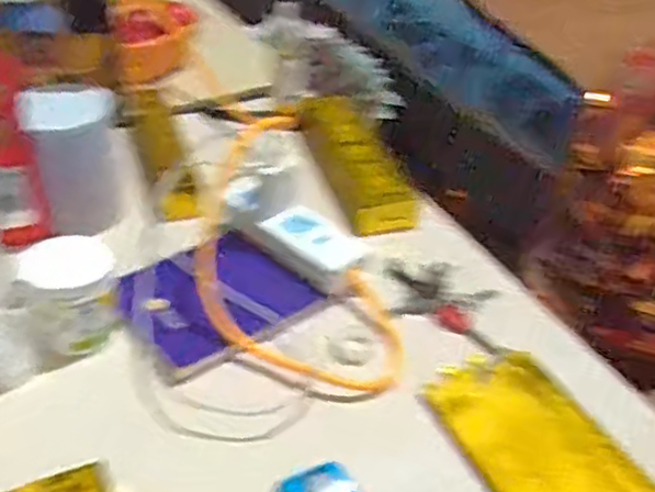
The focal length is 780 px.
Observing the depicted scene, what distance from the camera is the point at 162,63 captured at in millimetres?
1039

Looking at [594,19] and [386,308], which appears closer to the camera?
[386,308]

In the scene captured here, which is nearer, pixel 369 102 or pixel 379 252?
pixel 379 252

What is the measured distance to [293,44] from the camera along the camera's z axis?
1.717m

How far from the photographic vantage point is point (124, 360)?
0.686 meters

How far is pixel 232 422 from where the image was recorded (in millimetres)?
631

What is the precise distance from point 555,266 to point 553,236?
0.136 ft

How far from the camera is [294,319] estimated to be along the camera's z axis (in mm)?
716

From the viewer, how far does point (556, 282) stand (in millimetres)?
1086

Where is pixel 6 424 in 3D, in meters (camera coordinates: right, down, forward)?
(-0.270, 0.150, 0.644)

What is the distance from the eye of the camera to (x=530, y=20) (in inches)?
57.82

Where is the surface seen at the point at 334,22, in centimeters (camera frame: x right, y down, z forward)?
(1.5, -50.6, 175.7)

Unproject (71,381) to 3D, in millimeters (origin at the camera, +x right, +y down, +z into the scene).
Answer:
(-223, 118, 670)

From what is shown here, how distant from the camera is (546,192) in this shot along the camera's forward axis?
111.5cm

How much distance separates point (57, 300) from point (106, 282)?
1.82 inches

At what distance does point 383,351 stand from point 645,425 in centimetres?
22.8

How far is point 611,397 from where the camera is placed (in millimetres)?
680

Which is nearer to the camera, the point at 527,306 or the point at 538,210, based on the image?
the point at 527,306

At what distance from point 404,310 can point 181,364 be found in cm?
21.5

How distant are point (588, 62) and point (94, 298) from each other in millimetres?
1020

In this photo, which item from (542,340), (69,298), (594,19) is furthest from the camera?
(594,19)

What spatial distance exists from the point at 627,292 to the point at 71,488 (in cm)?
75.8

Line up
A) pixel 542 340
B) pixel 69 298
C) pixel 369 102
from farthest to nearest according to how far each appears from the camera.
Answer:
pixel 369 102
pixel 542 340
pixel 69 298
